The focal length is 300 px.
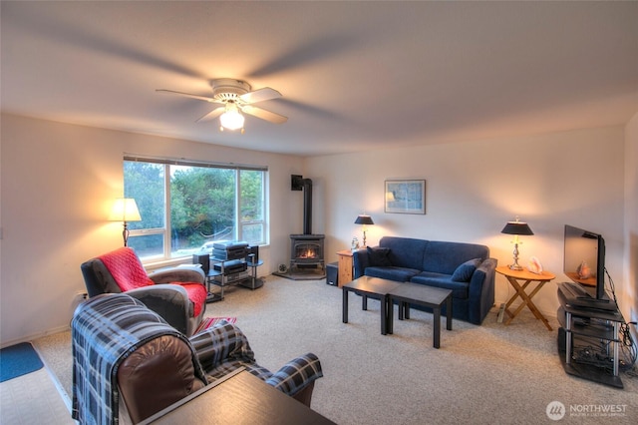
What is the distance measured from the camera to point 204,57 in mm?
1807

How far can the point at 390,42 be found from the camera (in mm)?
1647

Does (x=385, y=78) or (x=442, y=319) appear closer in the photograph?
(x=385, y=78)

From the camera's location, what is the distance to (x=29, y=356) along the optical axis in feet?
9.50

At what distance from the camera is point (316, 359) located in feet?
5.75

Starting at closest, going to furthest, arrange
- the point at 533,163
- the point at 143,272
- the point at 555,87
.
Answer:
the point at 555,87 → the point at 143,272 → the point at 533,163

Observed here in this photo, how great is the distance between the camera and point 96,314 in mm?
1406

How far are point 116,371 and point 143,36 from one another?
62.9 inches

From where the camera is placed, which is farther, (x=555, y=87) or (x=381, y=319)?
(x=381, y=319)

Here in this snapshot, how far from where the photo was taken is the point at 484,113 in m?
3.00

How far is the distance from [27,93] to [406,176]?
4.71m

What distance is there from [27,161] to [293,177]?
13.0 feet

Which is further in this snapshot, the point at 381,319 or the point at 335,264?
the point at 335,264

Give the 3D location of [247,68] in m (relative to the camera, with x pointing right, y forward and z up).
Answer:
(-0.47, 1.96, 0.95)

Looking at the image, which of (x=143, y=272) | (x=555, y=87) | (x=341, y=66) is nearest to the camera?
(x=341, y=66)

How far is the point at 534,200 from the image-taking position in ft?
13.1

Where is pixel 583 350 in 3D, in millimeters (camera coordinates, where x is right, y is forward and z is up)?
(2459, 2770, -1283)

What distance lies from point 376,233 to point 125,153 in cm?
411

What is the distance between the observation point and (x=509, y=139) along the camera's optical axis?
4129 millimetres

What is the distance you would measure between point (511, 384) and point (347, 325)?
5.52ft

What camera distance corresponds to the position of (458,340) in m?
3.22

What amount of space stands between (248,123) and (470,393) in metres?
3.38

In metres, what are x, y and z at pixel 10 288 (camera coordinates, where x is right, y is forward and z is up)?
(-3.24, 3.13, -0.80)
